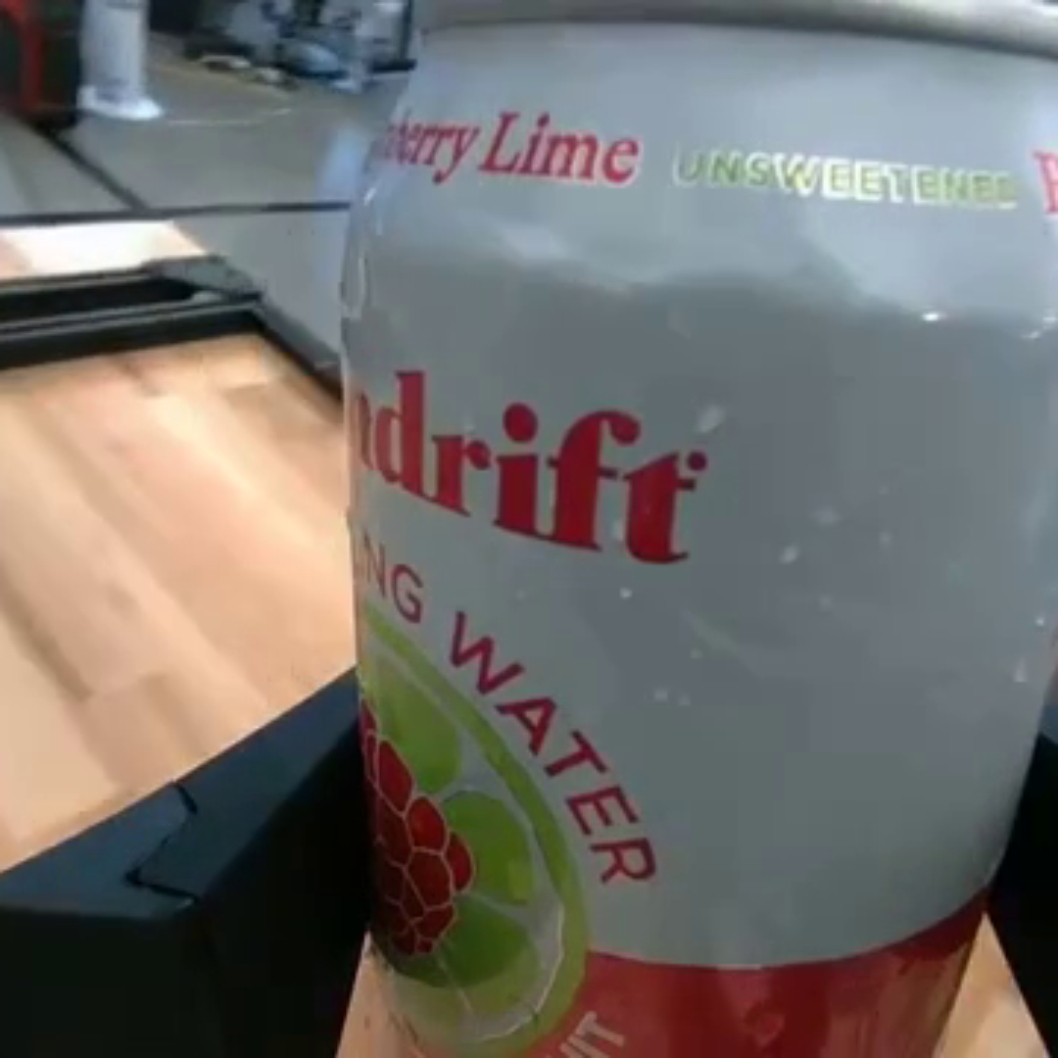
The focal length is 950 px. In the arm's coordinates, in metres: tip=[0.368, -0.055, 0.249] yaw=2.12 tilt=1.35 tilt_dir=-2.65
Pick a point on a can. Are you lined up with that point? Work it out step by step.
Can: pixel (750, 254)
Where the gripper would land, going straight down: below the image
Offset right in the image ≈ -0.015 m
Offset up in the image ≈ -0.025 m, after correcting for the viewing angle (in raw pixels, the point is above the landing spot)
Image right, in the arm's axes = (cos(yaw), sin(yaw)) = (cos(2.12), sin(2.12)) = (-0.522, 0.853)
Image up, in the arm's axes = (-sin(yaw), cos(yaw)) = (-0.853, -0.522)
Move = offset right · image right + offset up · image up = -0.015 · (-0.522, 0.853) + (-0.025) · (-0.853, -0.522) = (0.029, 0.000) m
Goal = tip + move = (0.368, -0.055) + (0.029, 0.000) = (0.397, -0.055) m
Distance to move = √(0.029² + 0.000²) = 0.029 m
Lined up (within 0.02 m)? 0.029 ≥ 0.02, so no
